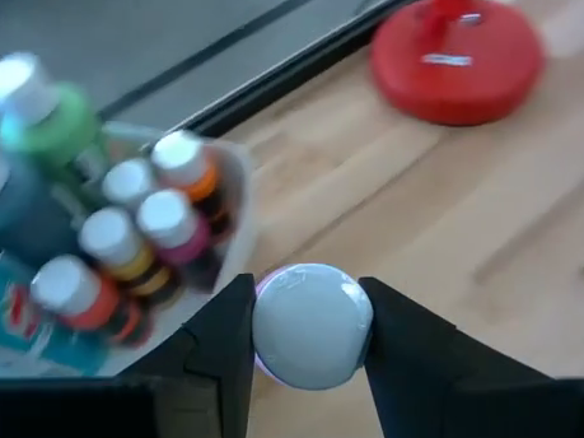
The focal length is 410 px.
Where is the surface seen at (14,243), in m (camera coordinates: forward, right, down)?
(0.198, -0.140, 0.012)

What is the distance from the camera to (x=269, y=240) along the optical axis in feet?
1.069

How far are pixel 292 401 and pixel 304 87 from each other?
0.917 feet

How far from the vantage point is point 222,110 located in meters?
0.375

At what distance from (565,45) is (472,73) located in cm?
11.9

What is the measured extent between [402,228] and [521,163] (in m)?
0.113

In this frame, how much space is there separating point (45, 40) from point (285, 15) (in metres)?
1.115

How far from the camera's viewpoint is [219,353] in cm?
6.5

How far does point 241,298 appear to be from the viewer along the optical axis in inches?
3.52

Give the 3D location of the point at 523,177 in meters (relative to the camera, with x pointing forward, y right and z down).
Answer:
(0.334, 0.182, -0.033)

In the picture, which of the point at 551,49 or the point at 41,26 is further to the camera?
the point at 41,26

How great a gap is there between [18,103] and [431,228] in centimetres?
27.9

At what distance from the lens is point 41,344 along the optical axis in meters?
0.210

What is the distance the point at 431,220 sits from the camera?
1.059ft

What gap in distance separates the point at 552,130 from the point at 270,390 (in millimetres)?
308

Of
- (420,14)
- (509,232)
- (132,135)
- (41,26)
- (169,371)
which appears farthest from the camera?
(41,26)

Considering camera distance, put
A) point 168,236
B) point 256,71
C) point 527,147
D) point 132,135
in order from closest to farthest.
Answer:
point 168,236
point 132,135
point 527,147
point 256,71

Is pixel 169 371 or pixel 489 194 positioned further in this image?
pixel 489 194

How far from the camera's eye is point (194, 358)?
0.206ft

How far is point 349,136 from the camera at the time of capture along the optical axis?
1.207 feet

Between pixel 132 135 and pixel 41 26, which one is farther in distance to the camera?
pixel 41 26

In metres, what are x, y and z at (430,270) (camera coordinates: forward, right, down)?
(0.304, 0.100, 0.037)

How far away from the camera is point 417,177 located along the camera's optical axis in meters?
0.342
